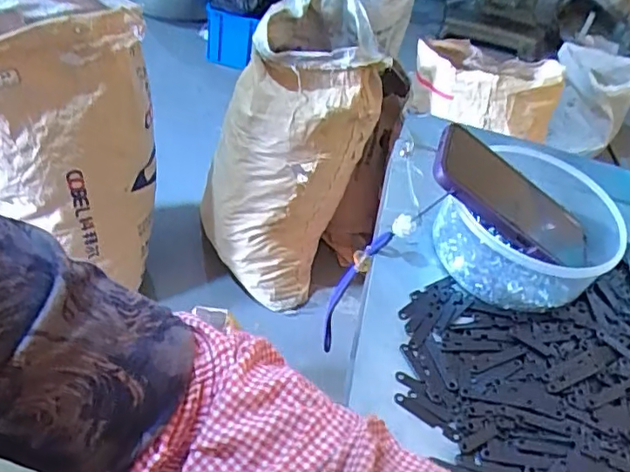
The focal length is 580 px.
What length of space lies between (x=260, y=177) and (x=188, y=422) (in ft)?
3.283

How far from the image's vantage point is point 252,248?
1401mm

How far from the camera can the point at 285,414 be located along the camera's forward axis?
1.032 feet

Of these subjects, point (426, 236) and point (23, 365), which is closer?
point (23, 365)

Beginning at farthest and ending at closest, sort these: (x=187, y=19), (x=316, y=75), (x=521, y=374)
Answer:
(x=187, y=19) > (x=316, y=75) > (x=521, y=374)

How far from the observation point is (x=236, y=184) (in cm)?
130.8

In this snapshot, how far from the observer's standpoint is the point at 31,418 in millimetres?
264

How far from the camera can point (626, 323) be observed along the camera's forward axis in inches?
19.07

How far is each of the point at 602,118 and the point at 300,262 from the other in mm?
1366

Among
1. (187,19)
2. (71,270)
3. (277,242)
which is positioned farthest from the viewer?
(187,19)

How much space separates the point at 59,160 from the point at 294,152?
46.0 centimetres

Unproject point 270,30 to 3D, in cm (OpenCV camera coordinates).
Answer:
(-8.8, -40.8, 116.1)

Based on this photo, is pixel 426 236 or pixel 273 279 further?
pixel 273 279

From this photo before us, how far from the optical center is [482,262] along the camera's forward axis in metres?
0.491

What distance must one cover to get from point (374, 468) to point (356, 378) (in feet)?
0.397

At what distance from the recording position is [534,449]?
0.400 m

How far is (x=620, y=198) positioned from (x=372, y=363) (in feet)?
1.204

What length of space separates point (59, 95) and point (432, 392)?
2.818 ft

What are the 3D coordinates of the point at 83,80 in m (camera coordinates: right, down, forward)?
(-0.407, -0.273, 1.019)

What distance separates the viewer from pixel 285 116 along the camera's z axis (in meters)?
1.165

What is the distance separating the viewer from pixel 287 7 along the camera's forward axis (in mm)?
1244

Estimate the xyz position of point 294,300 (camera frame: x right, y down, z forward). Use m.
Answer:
(-0.052, 0.166, 1.514)

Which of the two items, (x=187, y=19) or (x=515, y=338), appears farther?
(x=187, y=19)
